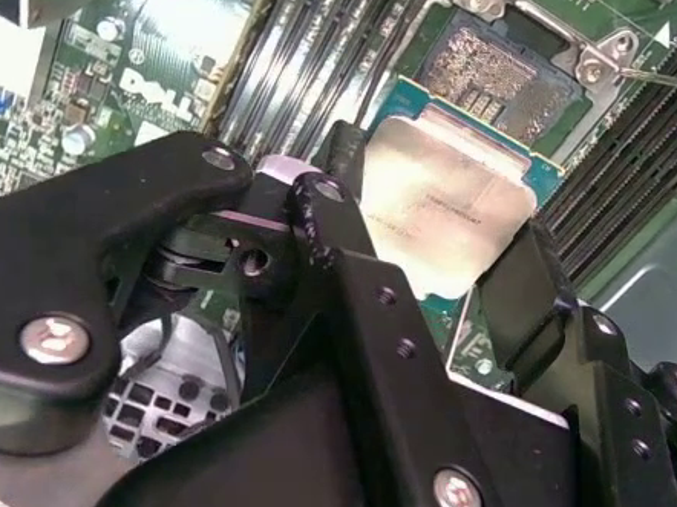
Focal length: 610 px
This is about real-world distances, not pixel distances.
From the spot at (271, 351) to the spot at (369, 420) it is 3.7 centimeters.
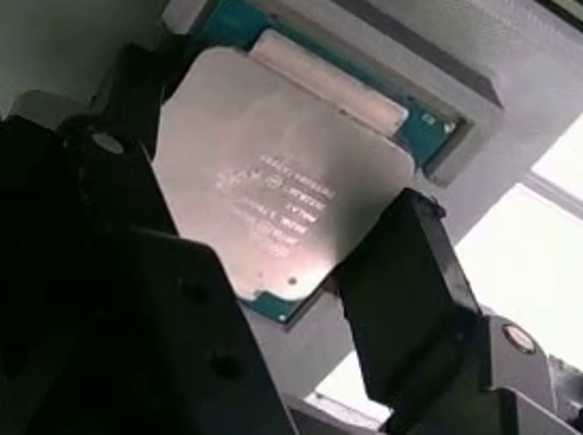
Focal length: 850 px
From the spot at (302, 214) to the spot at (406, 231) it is 1.9 centimeters.
